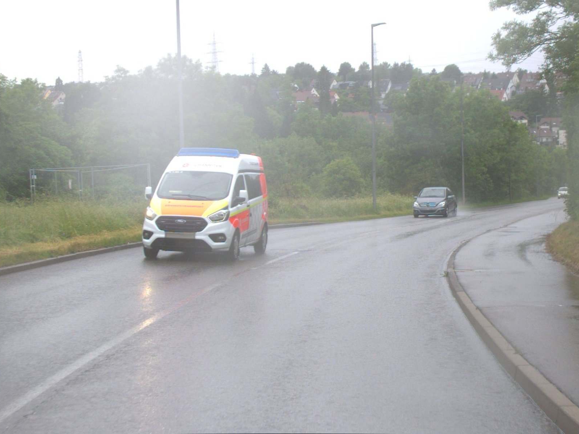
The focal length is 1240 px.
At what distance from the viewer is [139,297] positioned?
57.8 feet

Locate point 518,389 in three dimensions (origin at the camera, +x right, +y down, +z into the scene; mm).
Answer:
(1855, 1387, 10073)

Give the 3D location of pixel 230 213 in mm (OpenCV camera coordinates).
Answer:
(-1250, -78, 26138)

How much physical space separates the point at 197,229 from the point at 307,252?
14.4ft

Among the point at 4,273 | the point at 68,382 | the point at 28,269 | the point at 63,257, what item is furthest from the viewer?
the point at 63,257

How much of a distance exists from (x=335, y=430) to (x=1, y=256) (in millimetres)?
14115

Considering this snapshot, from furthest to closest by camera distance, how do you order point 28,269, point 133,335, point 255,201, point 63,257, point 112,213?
point 112,213 → point 255,201 → point 63,257 → point 28,269 → point 133,335

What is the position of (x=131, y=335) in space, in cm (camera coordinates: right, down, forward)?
(-164, 122, 1284)

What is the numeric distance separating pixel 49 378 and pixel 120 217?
22659 millimetres

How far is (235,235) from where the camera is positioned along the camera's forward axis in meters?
26.0

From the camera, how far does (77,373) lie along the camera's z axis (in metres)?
10.3

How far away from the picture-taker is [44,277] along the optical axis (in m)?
20.3

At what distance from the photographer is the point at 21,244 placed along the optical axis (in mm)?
24813

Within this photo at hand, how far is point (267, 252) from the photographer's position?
91.4ft

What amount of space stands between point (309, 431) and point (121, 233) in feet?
75.4

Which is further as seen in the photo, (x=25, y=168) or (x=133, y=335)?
(x=25, y=168)

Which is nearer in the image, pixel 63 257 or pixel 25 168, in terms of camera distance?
pixel 63 257

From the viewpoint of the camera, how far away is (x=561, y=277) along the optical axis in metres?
21.9

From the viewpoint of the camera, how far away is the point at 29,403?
8896 millimetres

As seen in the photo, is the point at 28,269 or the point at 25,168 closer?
the point at 28,269

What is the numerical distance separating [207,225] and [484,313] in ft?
38.3

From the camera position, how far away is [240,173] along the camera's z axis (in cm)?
2735

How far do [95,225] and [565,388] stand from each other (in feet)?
72.4
